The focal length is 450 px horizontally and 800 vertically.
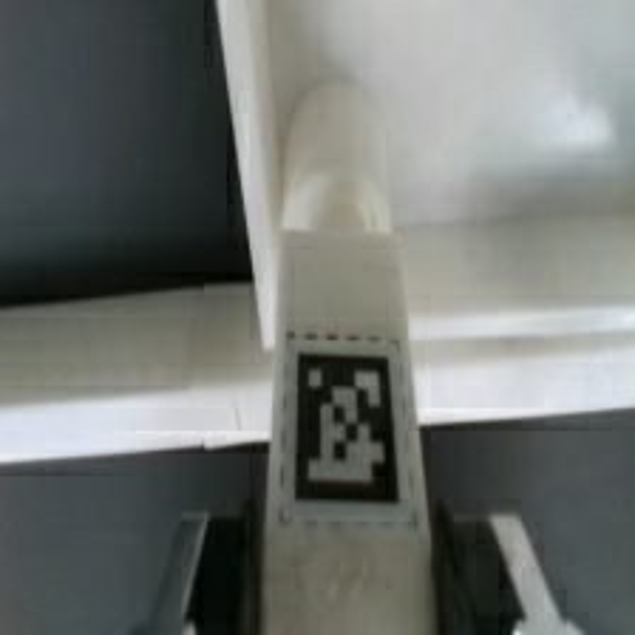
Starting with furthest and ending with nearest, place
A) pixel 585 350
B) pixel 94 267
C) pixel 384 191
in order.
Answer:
pixel 94 267 → pixel 585 350 → pixel 384 191

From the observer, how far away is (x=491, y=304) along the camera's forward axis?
15.1cm

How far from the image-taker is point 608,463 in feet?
0.786

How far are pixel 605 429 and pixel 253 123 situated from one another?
20.3 centimetres

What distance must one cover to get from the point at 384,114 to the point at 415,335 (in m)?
0.043

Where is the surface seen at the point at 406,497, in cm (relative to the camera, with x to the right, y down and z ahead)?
(1.4, 1.8, 7.6)

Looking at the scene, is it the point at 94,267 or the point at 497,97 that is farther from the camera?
the point at 94,267

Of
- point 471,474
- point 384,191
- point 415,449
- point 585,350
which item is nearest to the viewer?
point 415,449

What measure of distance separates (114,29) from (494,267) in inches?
5.17

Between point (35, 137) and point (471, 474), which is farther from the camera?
point (471, 474)

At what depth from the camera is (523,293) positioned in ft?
0.498

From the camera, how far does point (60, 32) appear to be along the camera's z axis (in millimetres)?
137

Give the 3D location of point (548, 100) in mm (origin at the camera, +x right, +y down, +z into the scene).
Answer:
(73, -39, 146)

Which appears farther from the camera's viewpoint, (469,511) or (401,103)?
(469,511)

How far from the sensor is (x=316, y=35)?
0.448 ft

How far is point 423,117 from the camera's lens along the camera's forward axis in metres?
0.149

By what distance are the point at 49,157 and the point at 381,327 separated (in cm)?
13.1

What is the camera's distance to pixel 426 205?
6.47 inches

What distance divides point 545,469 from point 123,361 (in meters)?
0.211

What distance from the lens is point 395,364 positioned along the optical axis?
84mm

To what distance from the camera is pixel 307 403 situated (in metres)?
0.080

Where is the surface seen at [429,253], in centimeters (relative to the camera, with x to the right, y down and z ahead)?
(3.9, -1.2, 16.3)

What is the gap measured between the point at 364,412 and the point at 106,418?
0.126m
